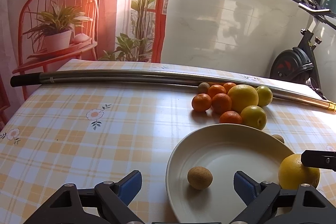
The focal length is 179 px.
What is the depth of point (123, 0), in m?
0.706
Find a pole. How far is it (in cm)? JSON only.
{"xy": [143, 79], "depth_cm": 35.9}
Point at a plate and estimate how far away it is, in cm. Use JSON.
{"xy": [180, 160], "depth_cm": 20.9}
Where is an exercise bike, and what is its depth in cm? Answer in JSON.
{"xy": [299, 63], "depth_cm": 103.5}
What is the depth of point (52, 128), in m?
0.227
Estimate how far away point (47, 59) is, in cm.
57.4
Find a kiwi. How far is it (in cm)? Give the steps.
Position in the image: (200, 177)
Edge pixels: (187, 173), (211, 183)
Span in pixels = √((211 - 187)² + (183 - 173)²) = 26 px
True span ≈ 2.8 cm
Distance = focal length × true span / span in pixels = 179 × 2.8 / 26 = 19.3 cm
